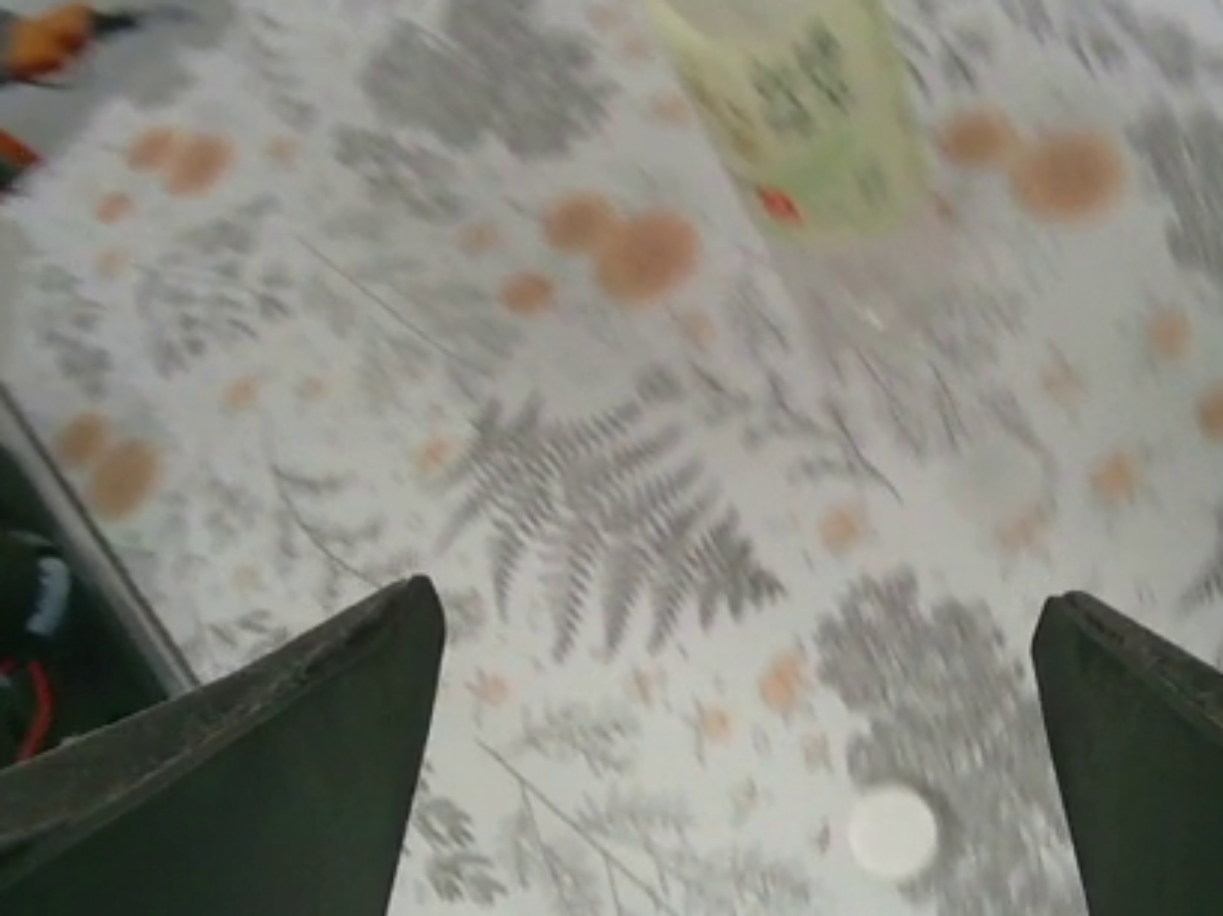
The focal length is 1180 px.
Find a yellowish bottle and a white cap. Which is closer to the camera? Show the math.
Yellowish bottle: at (783, 64), depth ≈ 30.5 cm
White cap: at (893, 830), depth ≈ 36.1 cm
Depths: 30.5 < 36.1
Answer: yellowish bottle
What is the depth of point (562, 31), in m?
0.570
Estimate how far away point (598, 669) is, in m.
0.426
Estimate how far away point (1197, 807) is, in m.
0.094
